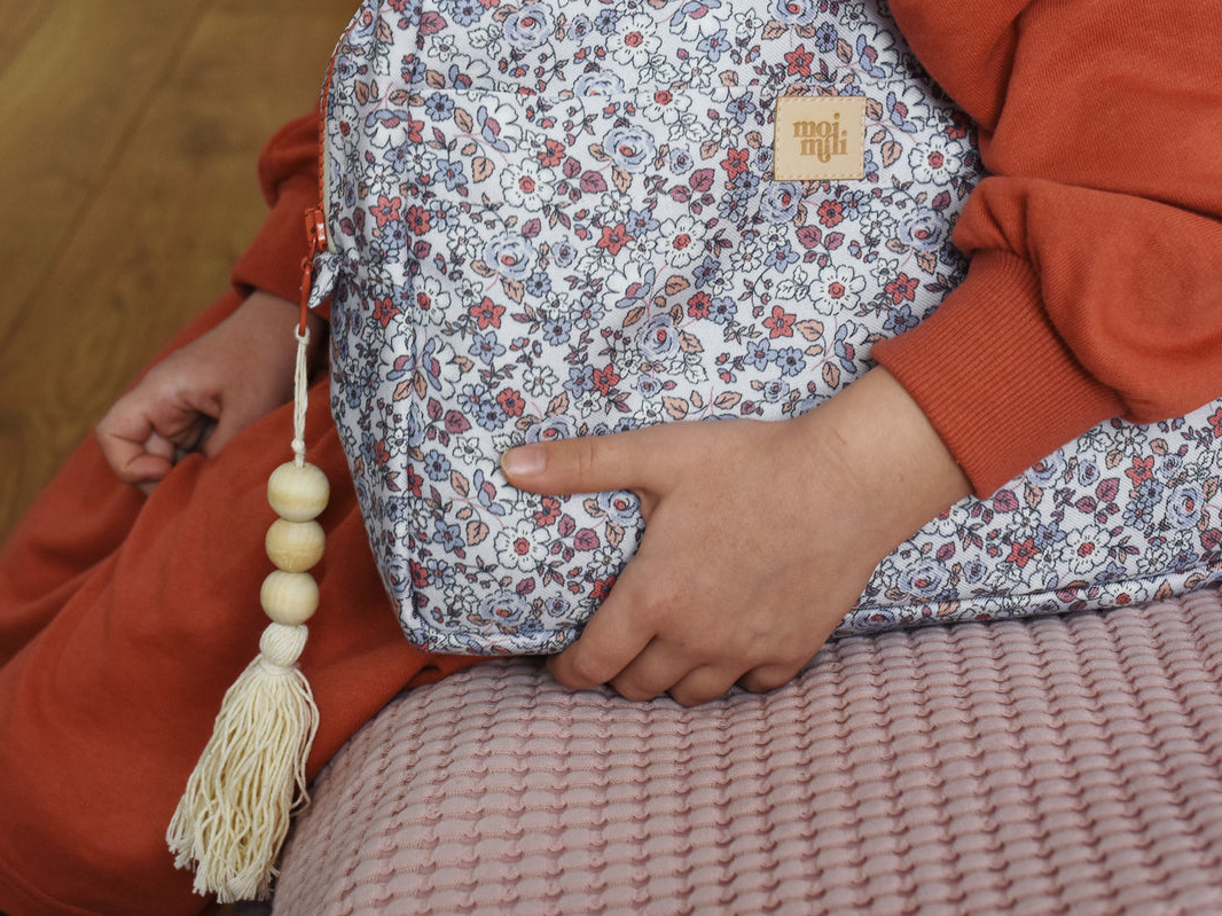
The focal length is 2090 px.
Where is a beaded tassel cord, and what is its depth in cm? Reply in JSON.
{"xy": [261, 695], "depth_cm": 66.3}
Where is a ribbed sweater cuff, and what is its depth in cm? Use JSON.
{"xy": [997, 374], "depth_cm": 61.7}
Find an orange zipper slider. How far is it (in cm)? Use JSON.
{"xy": [310, 259], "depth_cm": 65.1}
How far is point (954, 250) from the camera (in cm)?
65.4
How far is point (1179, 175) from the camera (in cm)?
59.9
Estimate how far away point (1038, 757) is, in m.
0.597
